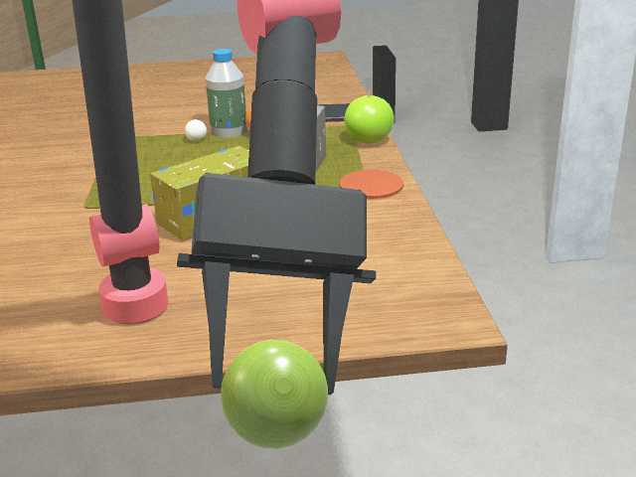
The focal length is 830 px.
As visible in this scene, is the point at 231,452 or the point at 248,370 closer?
the point at 248,370

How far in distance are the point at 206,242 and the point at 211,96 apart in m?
0.851

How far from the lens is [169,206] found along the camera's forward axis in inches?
40.58

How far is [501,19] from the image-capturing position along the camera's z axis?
10.698 feet

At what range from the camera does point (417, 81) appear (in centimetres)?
410.1

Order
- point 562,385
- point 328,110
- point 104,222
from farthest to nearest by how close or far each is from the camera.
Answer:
1. point 562,385
2. point 328,110
3. point 104,222

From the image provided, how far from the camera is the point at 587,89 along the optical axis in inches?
88.60

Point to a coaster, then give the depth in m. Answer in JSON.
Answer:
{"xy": [373, 183], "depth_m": 1.162}

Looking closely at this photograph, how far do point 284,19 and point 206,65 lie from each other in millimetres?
1188

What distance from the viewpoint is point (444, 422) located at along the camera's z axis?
1888mm

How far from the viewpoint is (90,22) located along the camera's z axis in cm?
69.9

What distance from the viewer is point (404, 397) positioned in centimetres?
197.2

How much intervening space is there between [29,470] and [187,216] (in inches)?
41.00

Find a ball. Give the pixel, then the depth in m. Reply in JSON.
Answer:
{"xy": [195, 130], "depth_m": 1.311}

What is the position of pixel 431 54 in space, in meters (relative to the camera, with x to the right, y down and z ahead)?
(0.623, -1.010, 4.526)

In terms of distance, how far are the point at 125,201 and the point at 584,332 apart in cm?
165.9

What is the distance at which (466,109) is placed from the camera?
3725 mm

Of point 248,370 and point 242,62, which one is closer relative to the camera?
point 248,370

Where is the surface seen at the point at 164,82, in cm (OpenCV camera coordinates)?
(-30.1, -30.5, 162.2)
